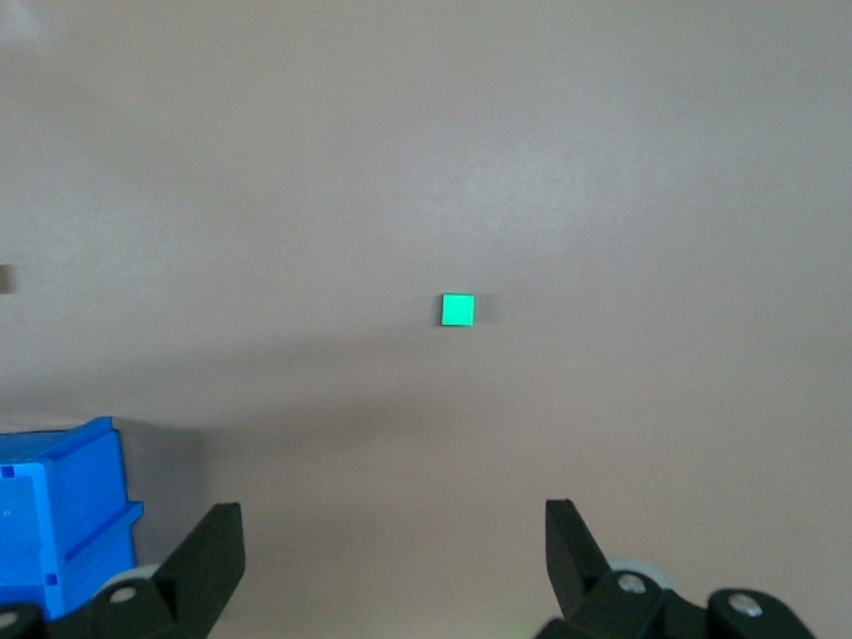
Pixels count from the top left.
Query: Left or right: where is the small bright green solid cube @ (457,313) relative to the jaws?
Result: To bring the tool in line with the small bright green solid cube @ (457,313), nudge it right.
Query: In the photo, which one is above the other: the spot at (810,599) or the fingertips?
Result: The fingertips appear above the spot at (810,599) in the photo.
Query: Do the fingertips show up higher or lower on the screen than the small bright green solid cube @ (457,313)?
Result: The fingertips are lower in the 2D image.
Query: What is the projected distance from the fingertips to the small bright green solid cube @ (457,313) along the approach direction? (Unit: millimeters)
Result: Ignoring sideways offset, the small bright green solid cube @ (457,313) is ahead of the fingertips along the gripper's pointing direction by 434 millimeters.
